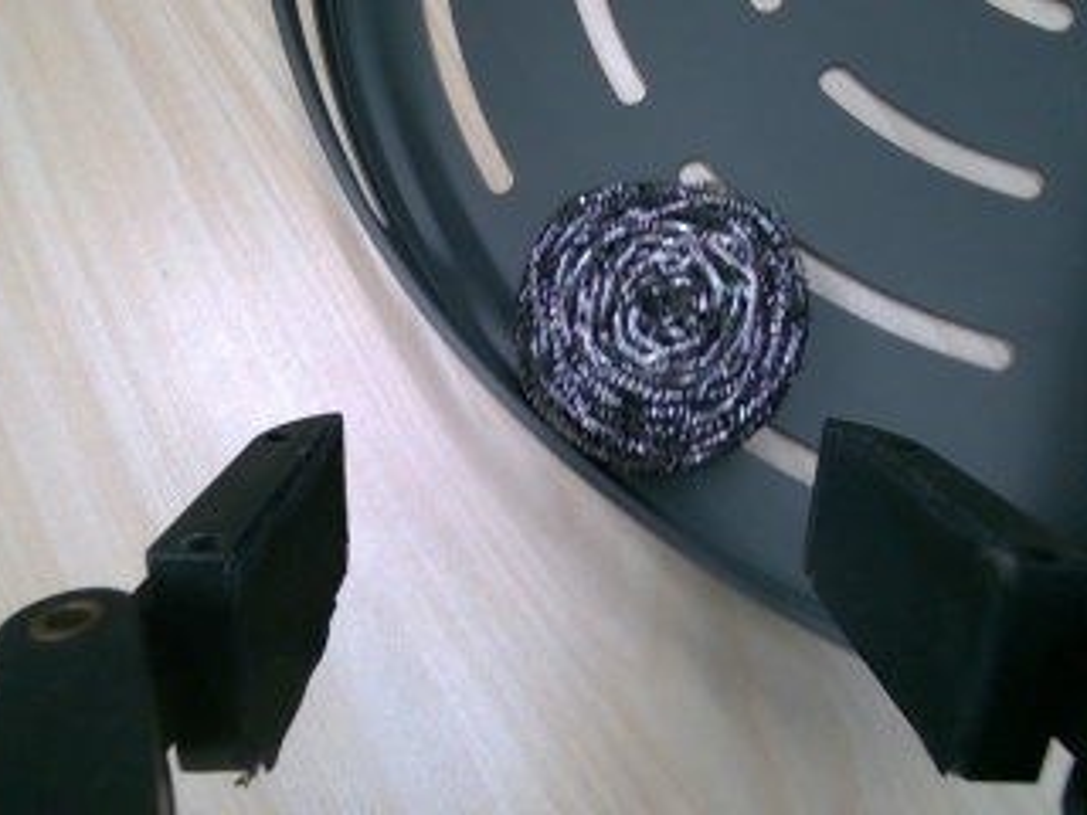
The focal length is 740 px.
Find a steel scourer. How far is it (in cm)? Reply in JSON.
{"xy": [664, 324], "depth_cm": 14.0}
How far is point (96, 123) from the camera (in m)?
0.218
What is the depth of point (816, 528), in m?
0.101
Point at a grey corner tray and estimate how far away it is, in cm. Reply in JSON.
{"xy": [973, 239], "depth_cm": 16.9}
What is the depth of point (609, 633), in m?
0.175
